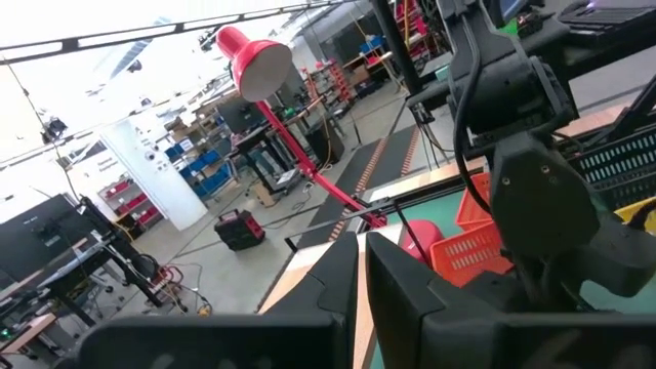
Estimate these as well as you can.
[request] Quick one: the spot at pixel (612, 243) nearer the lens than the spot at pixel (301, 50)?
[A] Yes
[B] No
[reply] [A] Yes
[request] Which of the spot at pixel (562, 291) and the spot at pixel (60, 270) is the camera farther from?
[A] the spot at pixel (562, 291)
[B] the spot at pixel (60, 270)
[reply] [B] the spot at pixel (60, 270)
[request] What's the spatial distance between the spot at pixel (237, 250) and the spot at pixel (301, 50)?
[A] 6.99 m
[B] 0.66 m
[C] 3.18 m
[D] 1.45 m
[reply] [C] 3.18 m
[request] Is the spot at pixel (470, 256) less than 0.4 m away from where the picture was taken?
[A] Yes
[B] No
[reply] [B] No
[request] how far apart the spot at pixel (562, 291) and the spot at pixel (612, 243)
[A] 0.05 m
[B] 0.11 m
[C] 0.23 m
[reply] [A] 0.05 m
